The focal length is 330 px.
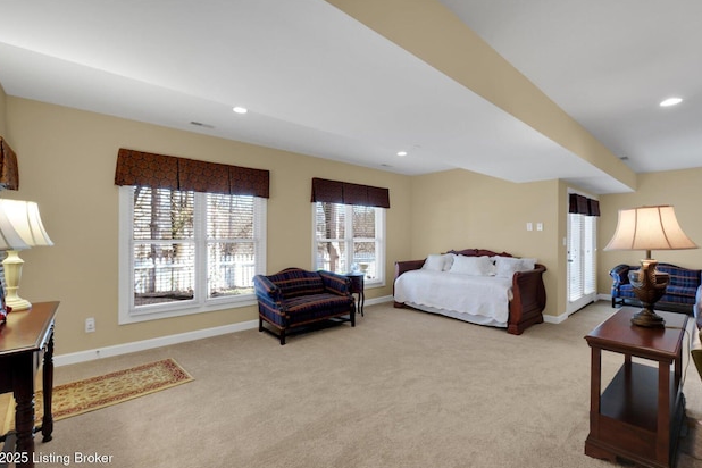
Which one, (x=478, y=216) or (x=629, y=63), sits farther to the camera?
(x=478, y=216)

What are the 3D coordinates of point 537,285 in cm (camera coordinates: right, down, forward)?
(270, 75, 484)

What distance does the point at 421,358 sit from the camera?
3445mm

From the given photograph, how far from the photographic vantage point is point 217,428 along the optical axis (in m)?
2.20

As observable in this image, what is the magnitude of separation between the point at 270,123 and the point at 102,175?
1.78 meters

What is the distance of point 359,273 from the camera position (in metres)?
5.44

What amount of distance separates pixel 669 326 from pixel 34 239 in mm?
3847

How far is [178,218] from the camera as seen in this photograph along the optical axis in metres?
3.96

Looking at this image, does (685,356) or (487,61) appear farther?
(685,356)

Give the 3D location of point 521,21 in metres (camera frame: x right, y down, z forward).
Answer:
(0.99, -1.23, 1.95)

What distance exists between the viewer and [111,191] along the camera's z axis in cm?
345

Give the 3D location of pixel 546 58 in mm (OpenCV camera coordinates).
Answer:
(1373, -1229, 2357)

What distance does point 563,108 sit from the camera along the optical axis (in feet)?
10.7

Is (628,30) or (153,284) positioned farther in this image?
(153,284)

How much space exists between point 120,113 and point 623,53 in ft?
14.1

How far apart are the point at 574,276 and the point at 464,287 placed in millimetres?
2302

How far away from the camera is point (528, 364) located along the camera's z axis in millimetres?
3300

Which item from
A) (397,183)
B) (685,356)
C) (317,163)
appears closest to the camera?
(685,356)

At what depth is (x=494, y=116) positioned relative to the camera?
2470mm

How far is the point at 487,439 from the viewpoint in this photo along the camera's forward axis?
2090 mm

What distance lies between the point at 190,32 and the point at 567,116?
347cm

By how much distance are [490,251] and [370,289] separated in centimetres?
215

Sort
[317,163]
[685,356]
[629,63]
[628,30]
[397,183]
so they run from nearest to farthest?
[628,30] < [629,63] < [685,356] < [317,163] < [397,183]
